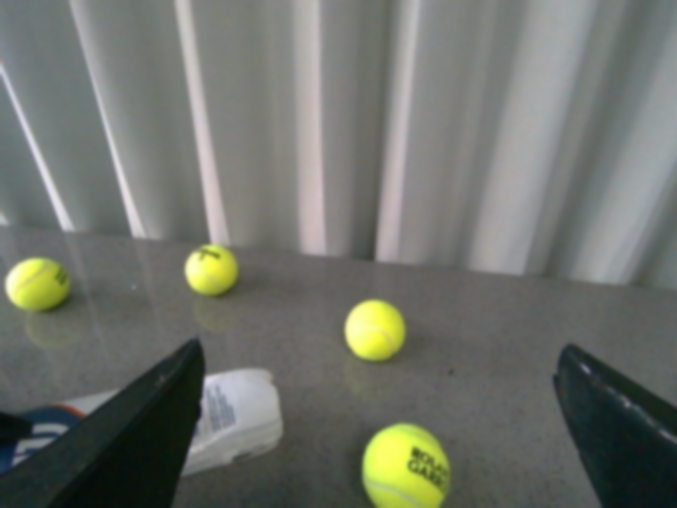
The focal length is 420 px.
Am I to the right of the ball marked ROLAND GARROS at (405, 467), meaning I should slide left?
nope
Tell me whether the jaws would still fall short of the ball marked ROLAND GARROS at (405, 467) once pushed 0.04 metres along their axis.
yep
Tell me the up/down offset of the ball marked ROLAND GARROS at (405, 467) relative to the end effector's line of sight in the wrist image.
Aligning the fingers with the ball marked ROLAND GARROS at (405, 467), as seen in the wrist camera, takes a vertical move of 0.210 metres down.
